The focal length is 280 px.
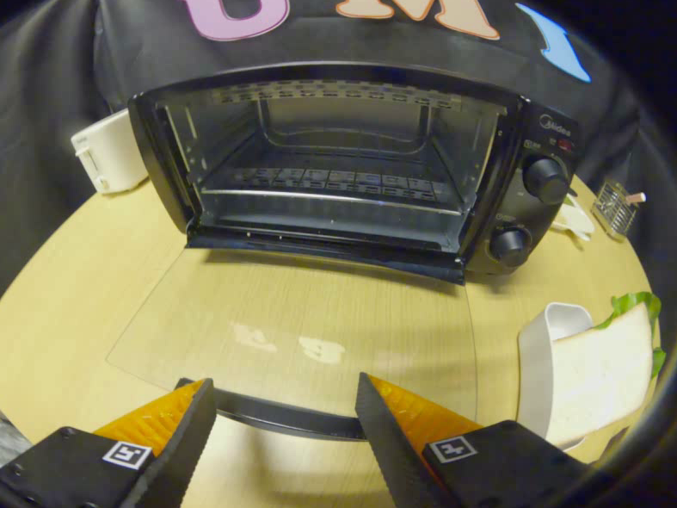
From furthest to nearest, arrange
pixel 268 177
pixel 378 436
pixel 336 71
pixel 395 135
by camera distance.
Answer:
pixel 395 135 → pixel 268 177 → pixel 336 71 → pixel 378 436

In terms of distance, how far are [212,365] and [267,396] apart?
58 mm

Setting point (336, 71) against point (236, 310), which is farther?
point (236, 310)

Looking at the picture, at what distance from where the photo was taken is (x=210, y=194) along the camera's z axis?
265 millimetres

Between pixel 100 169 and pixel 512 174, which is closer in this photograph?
pixel 512 174

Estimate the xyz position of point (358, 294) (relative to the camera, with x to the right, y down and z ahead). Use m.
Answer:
(0.019, 0.042, 0.257)

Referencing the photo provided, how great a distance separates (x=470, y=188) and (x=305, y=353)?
0.207m

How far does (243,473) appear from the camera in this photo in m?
0.139

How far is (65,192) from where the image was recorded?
18.55 inches

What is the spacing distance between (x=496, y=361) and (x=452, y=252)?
0.121m

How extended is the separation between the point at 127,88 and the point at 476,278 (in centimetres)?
97.0

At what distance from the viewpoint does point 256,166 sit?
33.2 cm

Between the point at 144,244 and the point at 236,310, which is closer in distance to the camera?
the point at 236,310

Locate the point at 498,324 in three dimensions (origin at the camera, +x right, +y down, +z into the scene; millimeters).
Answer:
(158, 72, 234)

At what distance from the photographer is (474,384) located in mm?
194

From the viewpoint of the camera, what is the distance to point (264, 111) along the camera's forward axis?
14.25 inches

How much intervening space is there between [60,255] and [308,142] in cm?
46.3

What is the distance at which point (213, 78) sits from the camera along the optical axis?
148 mm

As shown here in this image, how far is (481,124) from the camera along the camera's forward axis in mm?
175

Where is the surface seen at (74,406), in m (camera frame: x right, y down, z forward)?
(-0.263, 0.178, 0.146)

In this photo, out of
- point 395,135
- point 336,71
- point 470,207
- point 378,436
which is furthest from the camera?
point 395,135

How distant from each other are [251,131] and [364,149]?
0.159m

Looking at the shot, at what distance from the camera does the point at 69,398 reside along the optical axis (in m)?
0.151
